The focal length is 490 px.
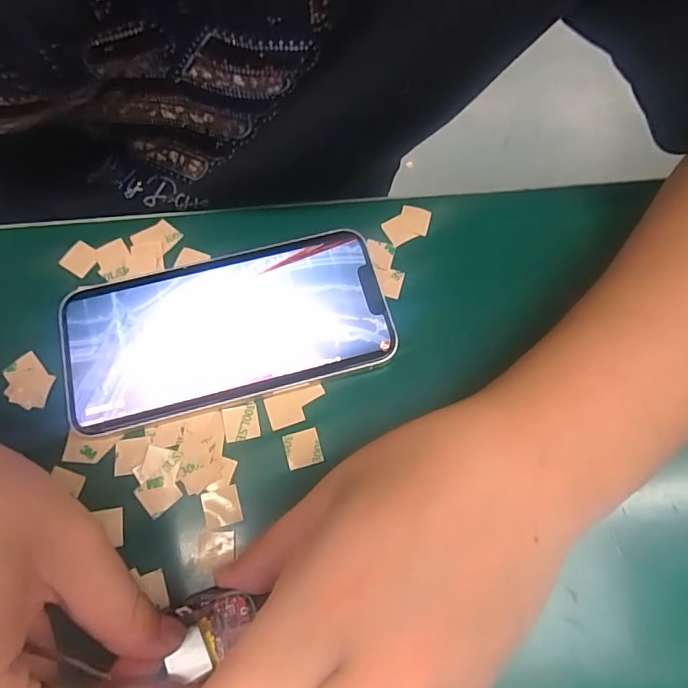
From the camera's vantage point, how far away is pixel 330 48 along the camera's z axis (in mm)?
184

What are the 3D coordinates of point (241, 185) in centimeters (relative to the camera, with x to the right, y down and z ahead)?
(-5.4, -8.4, 25.9)

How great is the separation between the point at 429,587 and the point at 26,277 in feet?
0.75

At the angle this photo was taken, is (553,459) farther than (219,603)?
No

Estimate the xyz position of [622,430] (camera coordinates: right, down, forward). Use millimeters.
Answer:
(93, 29, 163)

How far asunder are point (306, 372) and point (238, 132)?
0.382 ft

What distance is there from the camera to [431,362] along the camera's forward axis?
238 mm

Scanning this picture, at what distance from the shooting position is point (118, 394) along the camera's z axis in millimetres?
212

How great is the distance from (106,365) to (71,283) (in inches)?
2.05

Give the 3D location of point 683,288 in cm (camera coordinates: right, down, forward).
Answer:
(12.4, -2.0, 17.9)

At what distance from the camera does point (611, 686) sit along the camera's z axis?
391 mm

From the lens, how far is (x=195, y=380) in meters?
0.22

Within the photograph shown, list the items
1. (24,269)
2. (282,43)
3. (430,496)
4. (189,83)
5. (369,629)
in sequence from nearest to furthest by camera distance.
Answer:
(369,629) < (430,496) < (282,43) < (189,83) < (24,269)

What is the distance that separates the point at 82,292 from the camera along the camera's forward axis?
9.04 inches

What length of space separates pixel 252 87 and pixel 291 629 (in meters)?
0.20

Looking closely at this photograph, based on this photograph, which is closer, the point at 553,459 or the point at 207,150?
the point at 553,459

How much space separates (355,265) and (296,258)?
2.8 cm

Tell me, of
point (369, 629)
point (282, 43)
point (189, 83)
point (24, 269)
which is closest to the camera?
point (369, 629)

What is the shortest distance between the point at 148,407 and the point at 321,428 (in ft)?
0.25

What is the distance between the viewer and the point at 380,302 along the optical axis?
0.23 metres

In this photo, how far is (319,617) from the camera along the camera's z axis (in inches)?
4.74

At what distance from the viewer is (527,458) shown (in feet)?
0.52

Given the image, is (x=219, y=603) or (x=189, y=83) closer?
(x=219, y=603)
